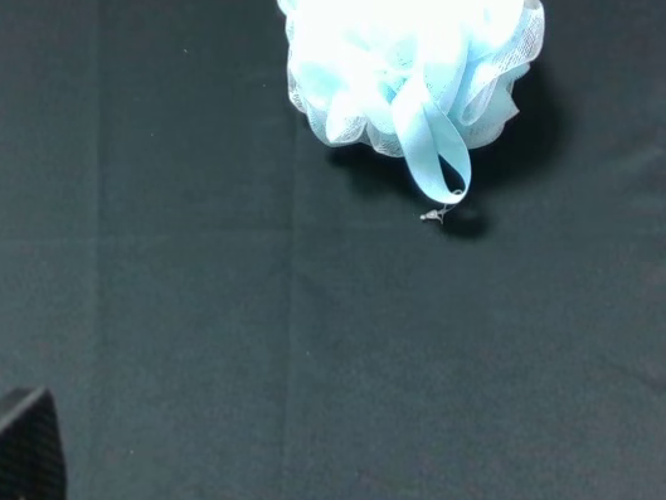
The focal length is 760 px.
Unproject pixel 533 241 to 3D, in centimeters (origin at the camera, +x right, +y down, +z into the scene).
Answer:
(10.5, -0.5, 40.1)

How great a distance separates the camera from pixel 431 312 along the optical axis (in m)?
0.382

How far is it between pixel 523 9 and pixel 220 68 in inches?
7.21

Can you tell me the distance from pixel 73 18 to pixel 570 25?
310 millimetres

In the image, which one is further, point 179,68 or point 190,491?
point 179,68

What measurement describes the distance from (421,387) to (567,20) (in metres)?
0.255

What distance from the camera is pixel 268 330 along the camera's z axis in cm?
37.8

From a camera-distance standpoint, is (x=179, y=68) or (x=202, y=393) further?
(x=179, y=68)

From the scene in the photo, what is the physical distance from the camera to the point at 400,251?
1.309 ft

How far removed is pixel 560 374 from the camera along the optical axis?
36.6cm

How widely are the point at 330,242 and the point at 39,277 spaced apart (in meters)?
0.150

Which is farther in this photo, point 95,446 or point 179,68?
point 179,68

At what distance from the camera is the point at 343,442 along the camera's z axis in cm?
35.2

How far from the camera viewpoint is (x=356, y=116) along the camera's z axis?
38.6cm

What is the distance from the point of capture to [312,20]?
38.5cm

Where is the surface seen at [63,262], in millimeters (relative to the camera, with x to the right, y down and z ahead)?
(-139, 6, 399)

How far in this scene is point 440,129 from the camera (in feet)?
1.241

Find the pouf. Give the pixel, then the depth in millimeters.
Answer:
(408, 45), 370 millimeters
